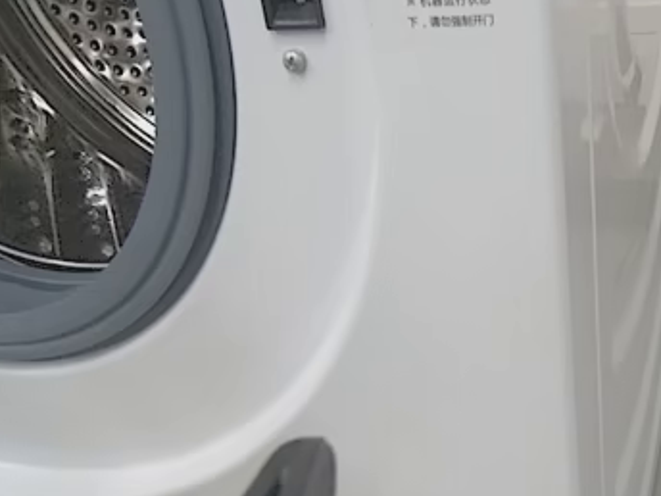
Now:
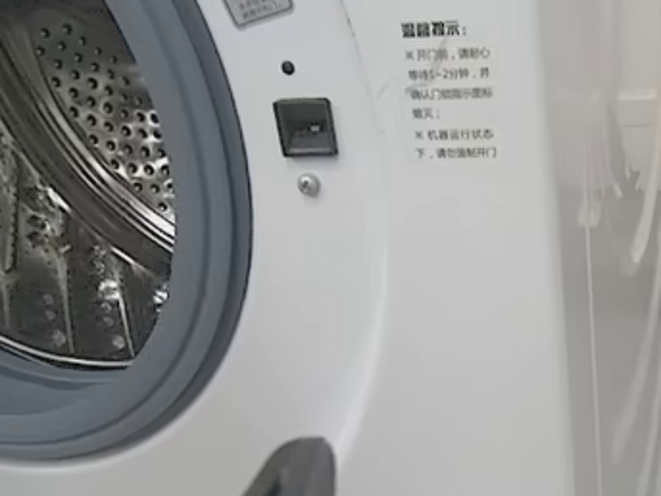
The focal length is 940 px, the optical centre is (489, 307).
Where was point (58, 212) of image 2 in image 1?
[42, 115]
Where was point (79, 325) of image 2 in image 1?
[66, 233]
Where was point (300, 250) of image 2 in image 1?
[287, 135]
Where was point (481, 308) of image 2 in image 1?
[478, 193]
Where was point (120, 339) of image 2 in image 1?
[108, 246]
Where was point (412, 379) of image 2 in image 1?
[405, 271]
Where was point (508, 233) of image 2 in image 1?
[507, 110]
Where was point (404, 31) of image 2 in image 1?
out of view
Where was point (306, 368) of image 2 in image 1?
[296, 261]
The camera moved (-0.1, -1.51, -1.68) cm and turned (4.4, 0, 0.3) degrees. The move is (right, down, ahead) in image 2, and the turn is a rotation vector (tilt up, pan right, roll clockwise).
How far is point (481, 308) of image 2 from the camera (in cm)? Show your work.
Match in image 1: (478, 193)
Lens distortion: small
Corrected for the turn = (478, 193) rotated by (-4.4, 0, -0.3) degrees = (478, 266)
Shift in y = 266 - 308 = -42 px
Pixels from centre = 266 - 307 = -41 px
Depth = (focal length * move down - pixels from centre * move ahead) / shift = (940 * (-1.51) - (-41) * (-1.68)) / (-42) = (-1419.4 - 68.88) / (-42) = -1488.28 / (-42) = 35.4 cm
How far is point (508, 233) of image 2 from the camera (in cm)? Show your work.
Match in image 1: (507, 110)
Lens distortion: small
Corrected for the turn = (507, 110) rotated by (-4.4, 0, -0.3) degrees = (506, 184)
Shift in y = 184 - 233 = -49 px
Pixels from centre = 184 - 307 = -123 px
Depth = (focal length * move down - pixels from centre * move ahead) / shift = (940 * (-1.51) - (-123) * (-1.68)) / (-49) = (-1419.4 - 206.64) / (-49) = -1626.04 / (-49) = 33.2 cm
